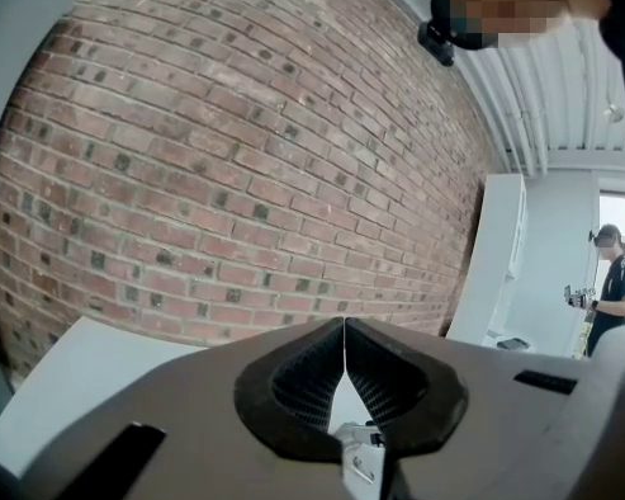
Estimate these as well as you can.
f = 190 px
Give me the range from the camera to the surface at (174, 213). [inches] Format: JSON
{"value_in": 15.7}
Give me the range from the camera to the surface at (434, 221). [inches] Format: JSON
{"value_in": 32.6}
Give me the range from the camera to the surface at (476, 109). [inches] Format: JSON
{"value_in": 35.0}
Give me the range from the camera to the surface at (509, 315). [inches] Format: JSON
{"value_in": 53.7}
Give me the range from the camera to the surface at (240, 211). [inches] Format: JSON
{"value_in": 18.2}
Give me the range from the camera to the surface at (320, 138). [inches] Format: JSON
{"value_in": 19.6}
